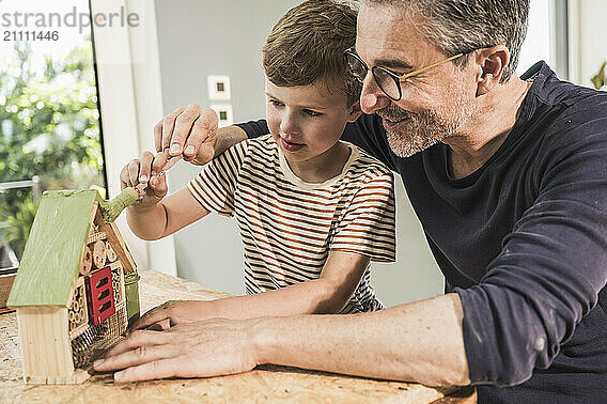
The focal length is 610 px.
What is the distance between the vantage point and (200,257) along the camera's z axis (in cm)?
234

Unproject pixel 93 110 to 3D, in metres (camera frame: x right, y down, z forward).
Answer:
(-0.74, -0.32, 2.15)

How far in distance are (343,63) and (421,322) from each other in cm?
55

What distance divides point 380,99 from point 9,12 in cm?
151

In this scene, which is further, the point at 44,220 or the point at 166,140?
the point at 166,140

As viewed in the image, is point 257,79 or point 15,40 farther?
point 257,79

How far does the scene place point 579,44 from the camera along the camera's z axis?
160 inches

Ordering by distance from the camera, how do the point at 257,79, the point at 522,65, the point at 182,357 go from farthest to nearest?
the point at 522,65
the point at 257,79
the point at 182,357

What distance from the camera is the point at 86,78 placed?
6.95ft

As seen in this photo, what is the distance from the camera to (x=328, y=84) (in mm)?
1100

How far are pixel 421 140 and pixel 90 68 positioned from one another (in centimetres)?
145

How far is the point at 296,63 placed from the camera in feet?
3.53

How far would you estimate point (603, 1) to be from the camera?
3993mm

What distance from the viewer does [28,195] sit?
211cm

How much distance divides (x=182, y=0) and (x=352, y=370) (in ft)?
5.77

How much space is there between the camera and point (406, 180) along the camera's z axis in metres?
1.33

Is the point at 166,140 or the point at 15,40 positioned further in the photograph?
the point at 15,40

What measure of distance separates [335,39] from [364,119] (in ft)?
0.92

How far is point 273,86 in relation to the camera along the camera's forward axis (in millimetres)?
1117

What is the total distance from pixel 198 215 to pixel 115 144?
37.7 inches

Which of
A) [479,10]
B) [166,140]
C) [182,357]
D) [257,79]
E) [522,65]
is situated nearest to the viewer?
[182,357]

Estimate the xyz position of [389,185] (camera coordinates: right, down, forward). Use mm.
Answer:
(165, -32, 1168)

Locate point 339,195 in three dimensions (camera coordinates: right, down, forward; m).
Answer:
(0.07, -0.01, 1.18)
